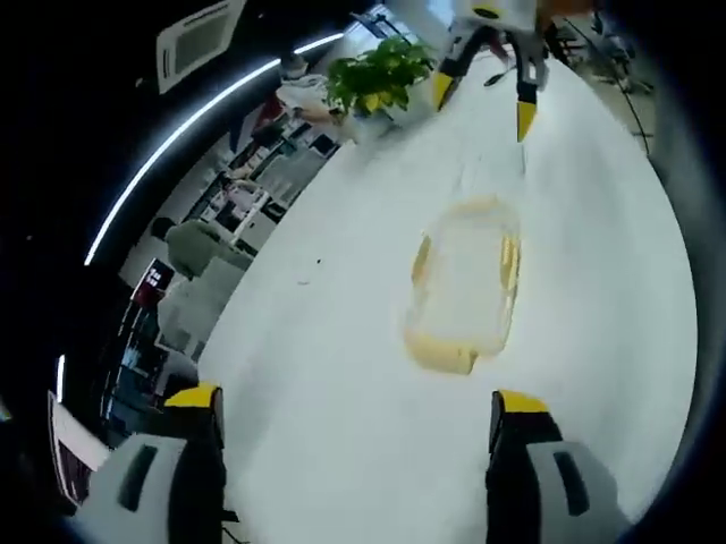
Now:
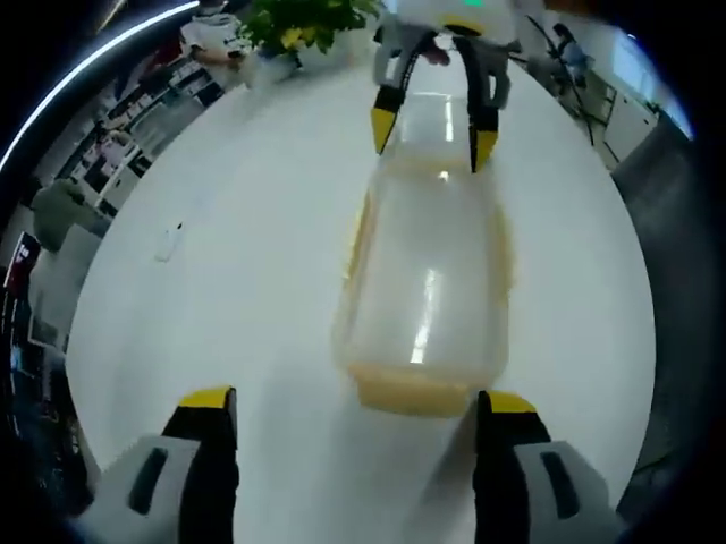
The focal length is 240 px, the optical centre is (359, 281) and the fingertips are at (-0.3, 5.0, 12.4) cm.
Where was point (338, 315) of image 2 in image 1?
[407, 310]
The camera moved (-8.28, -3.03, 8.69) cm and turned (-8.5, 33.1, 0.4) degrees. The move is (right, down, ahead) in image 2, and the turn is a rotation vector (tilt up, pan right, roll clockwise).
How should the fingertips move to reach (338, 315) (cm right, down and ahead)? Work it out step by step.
Same point in image 1: (407, 310)
Lens distortion: small
Corrected for the turn = (407, 310) rotated by (8.5, -33.1, -0.4) degrees = (263, 274)
Parallax in x = 263 - 338 = -75 px
Pixels from centre = 263 - 359 = -96 px
Depth = (focal length × move right - pixels from centre × move ahead) / parallax = (240 × (-8.28) - (-96) × 8.69) / (-75) = (-1987.2 - (-834.24)) / (-75) = -1152.96 / (-75) = 15.4 cm
Right of the camera = (x - centre x) × depth / focal length = (338 - 359) × 15.4 / 240 = -1.3 cm
Down from the camera = (y - centre y) × depth / focal length = (315 - 281) × 15.4 / 240 = 2.2 cm
From the fingertips = (right, down, depth) - fingertips = (-1.3, 2.2, 15.4) - (-0.3, 5.0, 12.4) = (-1.0, -2.8, 3.0) cm
Is that point where the fingertips would close? no
